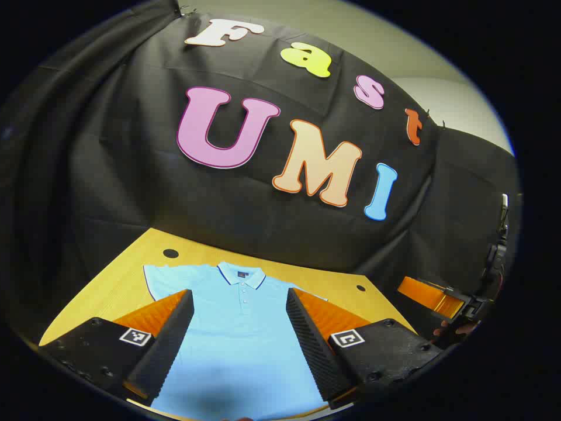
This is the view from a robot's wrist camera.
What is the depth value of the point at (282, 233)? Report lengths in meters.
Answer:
Around 0.693 m
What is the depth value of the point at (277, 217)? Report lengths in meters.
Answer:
Around 0.667 m
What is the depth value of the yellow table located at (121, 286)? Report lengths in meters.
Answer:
Around 0.273 m
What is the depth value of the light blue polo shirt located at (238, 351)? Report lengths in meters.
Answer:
Around 0.265 m
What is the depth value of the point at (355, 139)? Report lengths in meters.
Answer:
Around 0.654 m
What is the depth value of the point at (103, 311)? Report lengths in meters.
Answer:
Around 0.184 m
